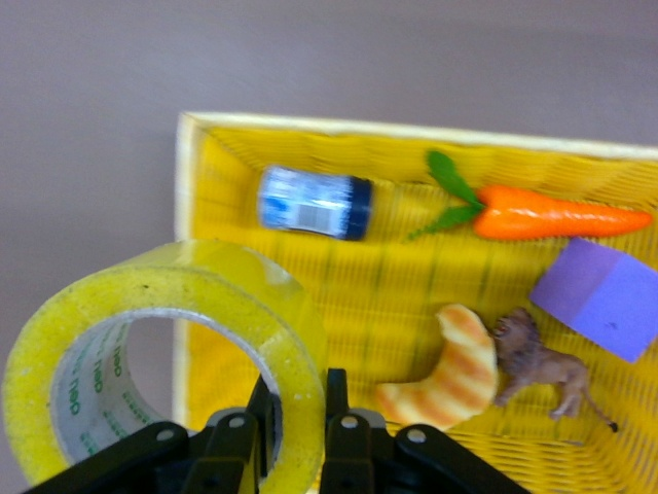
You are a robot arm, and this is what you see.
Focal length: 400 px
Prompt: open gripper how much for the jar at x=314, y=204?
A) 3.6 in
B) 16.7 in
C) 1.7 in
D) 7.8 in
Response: C)

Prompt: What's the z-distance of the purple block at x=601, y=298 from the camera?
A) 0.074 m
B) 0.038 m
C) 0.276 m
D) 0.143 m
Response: C)

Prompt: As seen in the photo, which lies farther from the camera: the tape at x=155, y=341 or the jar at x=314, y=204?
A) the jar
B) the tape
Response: B)

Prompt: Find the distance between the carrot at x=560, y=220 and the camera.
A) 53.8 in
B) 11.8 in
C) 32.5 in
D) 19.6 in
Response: B)

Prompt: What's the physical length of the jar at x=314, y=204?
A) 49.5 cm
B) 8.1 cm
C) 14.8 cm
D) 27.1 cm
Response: B)

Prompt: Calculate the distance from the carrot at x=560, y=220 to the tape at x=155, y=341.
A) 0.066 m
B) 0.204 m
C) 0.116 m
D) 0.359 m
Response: D)

